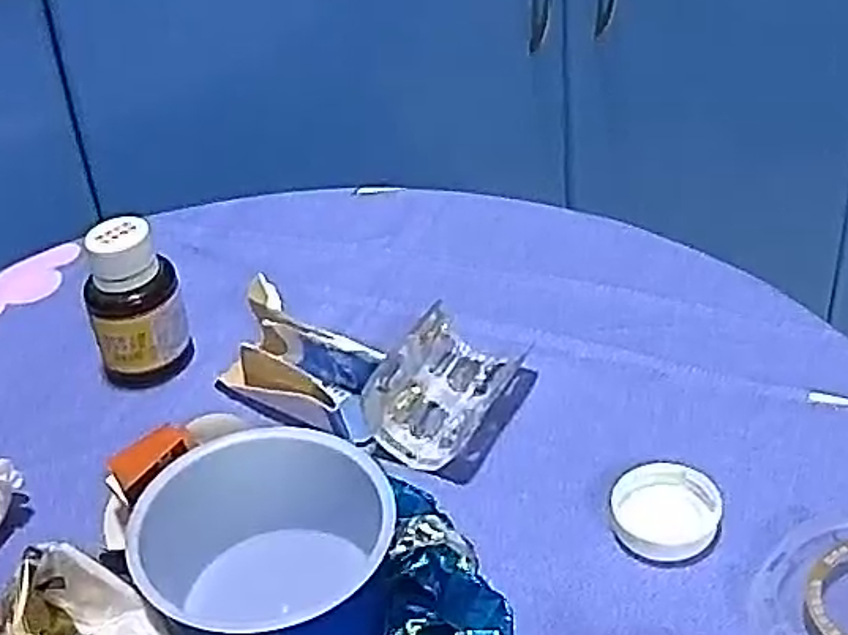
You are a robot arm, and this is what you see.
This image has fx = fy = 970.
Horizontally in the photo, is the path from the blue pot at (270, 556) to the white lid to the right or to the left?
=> right
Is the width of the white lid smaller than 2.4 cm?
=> no
